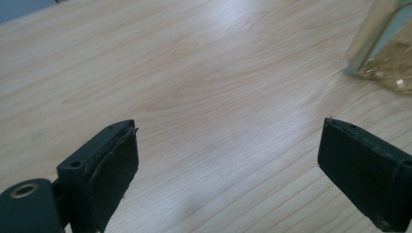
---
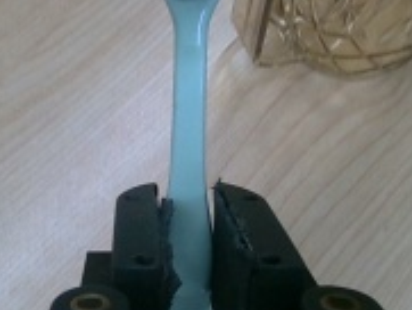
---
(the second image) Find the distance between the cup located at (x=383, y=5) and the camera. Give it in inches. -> 7.1 inches
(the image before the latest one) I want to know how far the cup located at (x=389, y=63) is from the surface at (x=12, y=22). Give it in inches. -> 17.8 inches
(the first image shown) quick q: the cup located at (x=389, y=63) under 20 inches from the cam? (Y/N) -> Y
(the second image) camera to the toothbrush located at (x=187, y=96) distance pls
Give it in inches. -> 3.7 inches
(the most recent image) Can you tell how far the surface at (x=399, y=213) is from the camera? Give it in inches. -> 9.0 inches
